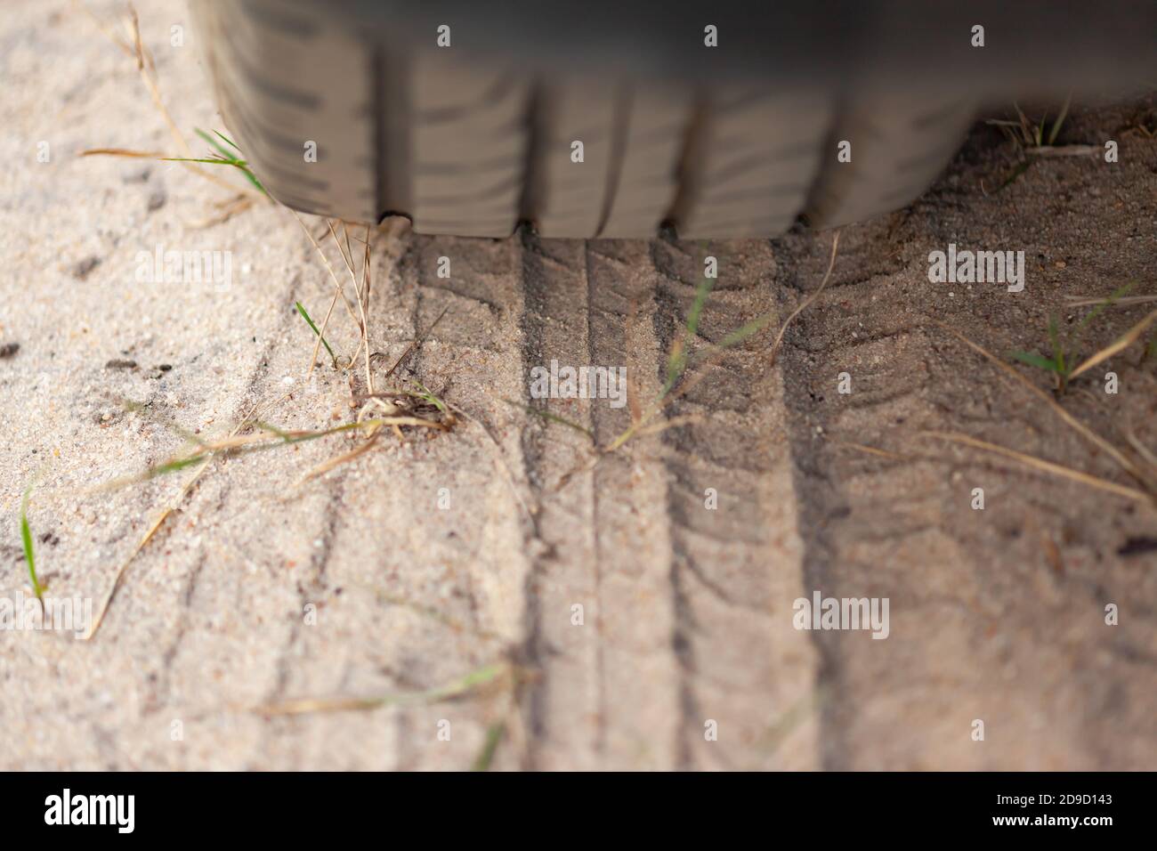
Query: From this vantage point, how far off is the spot at pixel [1147, 354]? Give it in mm. Leave out the unit.
Result: 368
Query: Give me the range from the camera to the small plant sprout at [29, 544]. Give it in mm. Leave out the unit.
Result: 357
Query: What's the depth of the spot at pixel [764, 144] in this frame? Give it in mm. Leave out the unit.
Result: 334
Query: Quick check: how far is the spot at pixel [667, 461] from the small plant sprout at [29, 544]? Give it in mm. Leave out the unit.
Result: 164
Query: Depth estimate for the spot at pixel [120, 550], please. Give it in mm. Leave out the unit.
Result: 371
